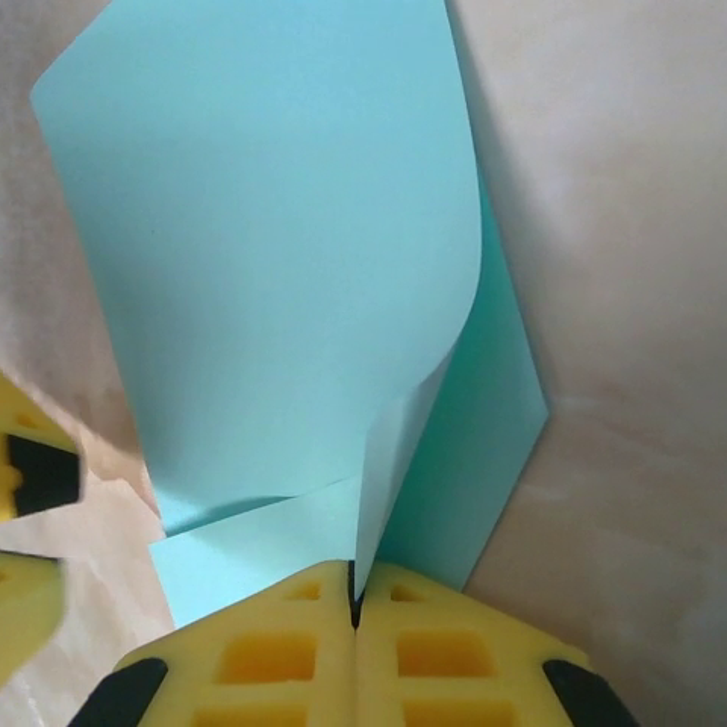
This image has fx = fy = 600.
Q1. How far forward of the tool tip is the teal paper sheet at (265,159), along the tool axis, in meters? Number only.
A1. 0.040

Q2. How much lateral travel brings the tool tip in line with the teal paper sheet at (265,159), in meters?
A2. left 0.016

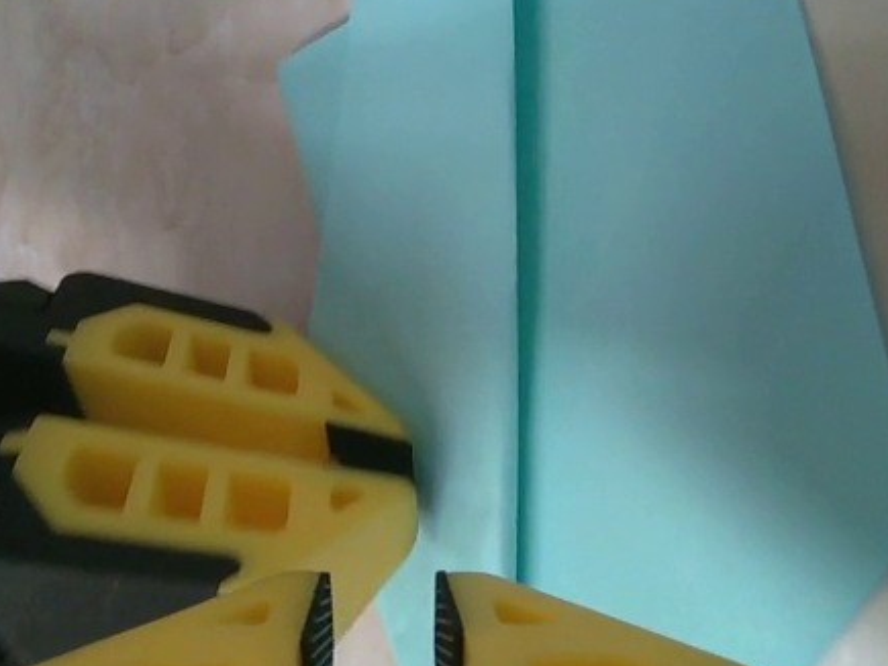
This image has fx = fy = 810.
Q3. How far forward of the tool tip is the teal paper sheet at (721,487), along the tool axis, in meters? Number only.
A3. 0.017

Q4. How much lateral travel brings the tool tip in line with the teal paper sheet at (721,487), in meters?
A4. right 0.045

